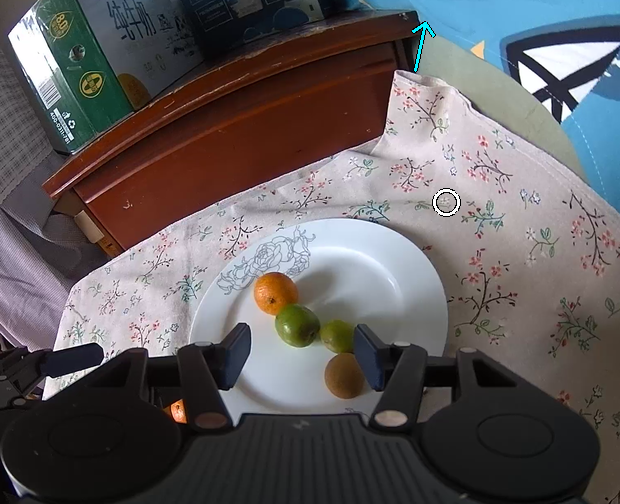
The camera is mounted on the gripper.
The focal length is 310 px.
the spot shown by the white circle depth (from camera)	263mm
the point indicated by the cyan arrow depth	226mm
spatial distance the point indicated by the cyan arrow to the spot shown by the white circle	185mm
